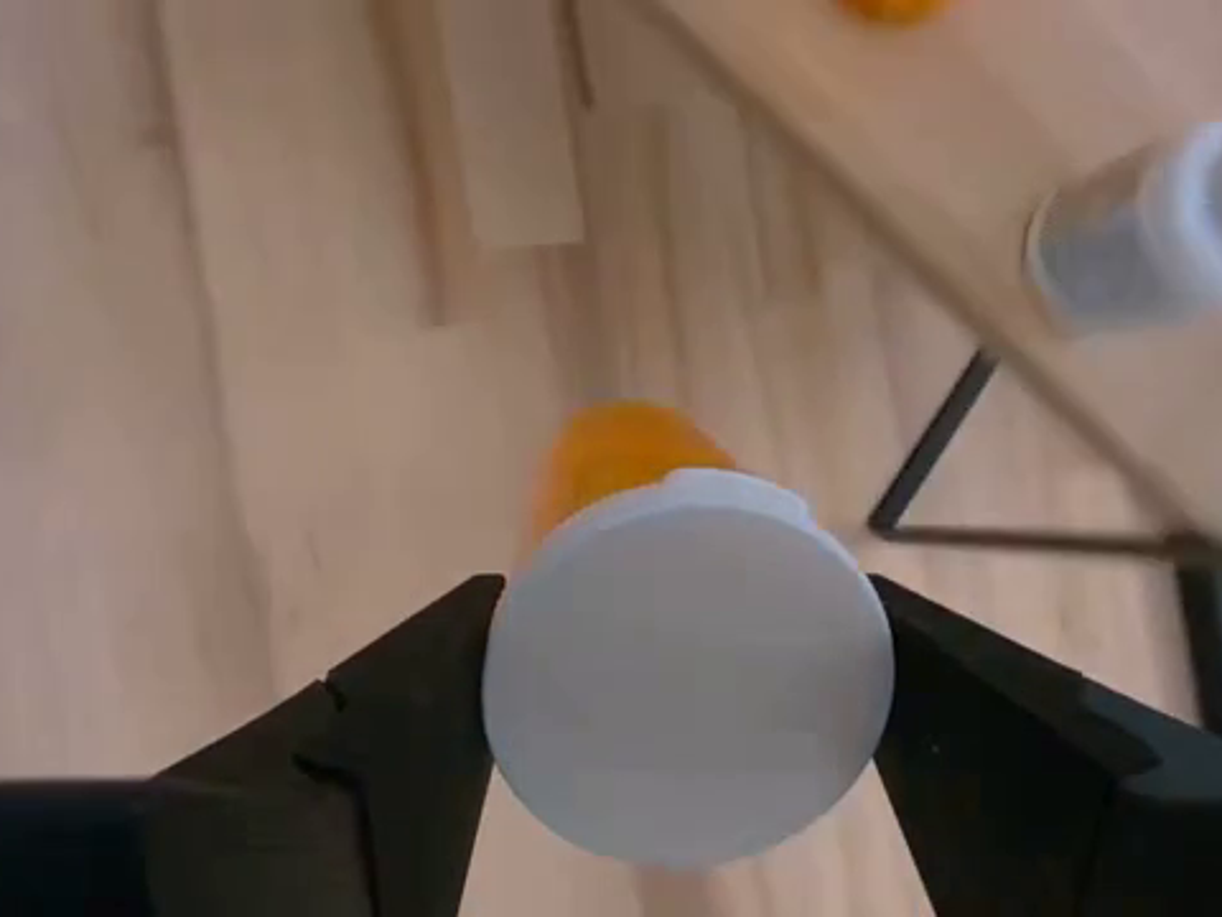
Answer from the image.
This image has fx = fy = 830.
### how wide is the white cap @ <691, 671>, more than 100 mm? Reply YES or NO.
NO

